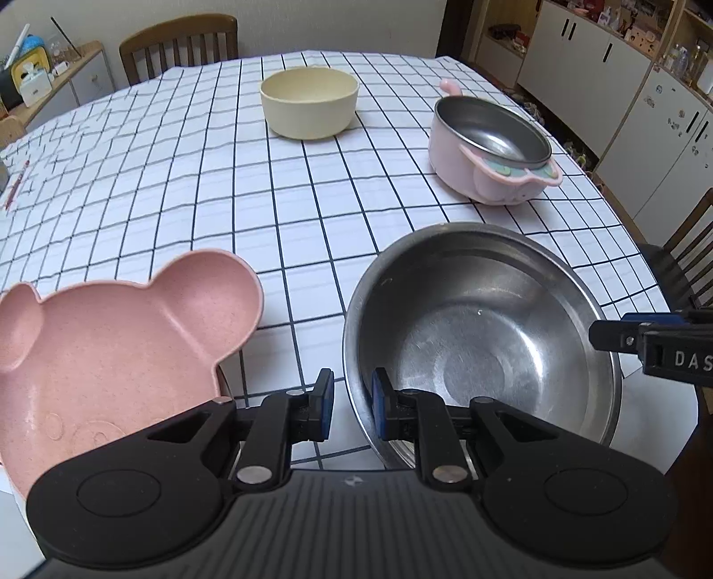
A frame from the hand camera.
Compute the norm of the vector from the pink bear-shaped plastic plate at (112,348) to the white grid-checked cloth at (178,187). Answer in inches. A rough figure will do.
8

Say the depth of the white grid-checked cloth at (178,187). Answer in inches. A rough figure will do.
12

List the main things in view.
Bowls, pink plate, checked tablecloth, chairs, cabinets, gripper

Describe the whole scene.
A black gripper reaches over a table covered with a white cloth with a dark grid pattern. On the table are a large metal bowl, a pink plate with ear-like lobes, a cream bowl and a pink cup-like container with a metal inside. Wooden chairs and white cabinets stand around the table.

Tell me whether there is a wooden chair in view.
Yes, there is.

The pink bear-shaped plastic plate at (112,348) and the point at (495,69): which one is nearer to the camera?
pink bear-shaped plastic plate at (112,348)

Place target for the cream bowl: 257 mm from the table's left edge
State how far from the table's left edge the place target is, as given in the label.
257 mm

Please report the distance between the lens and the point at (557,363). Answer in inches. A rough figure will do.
8

